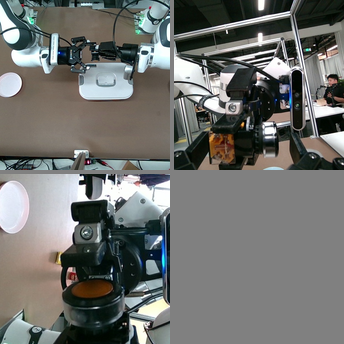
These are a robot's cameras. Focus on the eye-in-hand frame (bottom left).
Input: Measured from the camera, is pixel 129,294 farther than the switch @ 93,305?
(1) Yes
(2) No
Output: 1
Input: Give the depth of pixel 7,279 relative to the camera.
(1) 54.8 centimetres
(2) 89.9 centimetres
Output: 2
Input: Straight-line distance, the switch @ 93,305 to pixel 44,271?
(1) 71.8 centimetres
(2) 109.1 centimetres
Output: 2
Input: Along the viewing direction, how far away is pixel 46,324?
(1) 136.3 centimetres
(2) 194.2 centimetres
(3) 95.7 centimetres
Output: 1
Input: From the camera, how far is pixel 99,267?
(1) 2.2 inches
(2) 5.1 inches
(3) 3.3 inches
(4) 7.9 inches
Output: 4
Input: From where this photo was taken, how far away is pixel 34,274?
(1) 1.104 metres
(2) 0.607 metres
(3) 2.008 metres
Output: 1
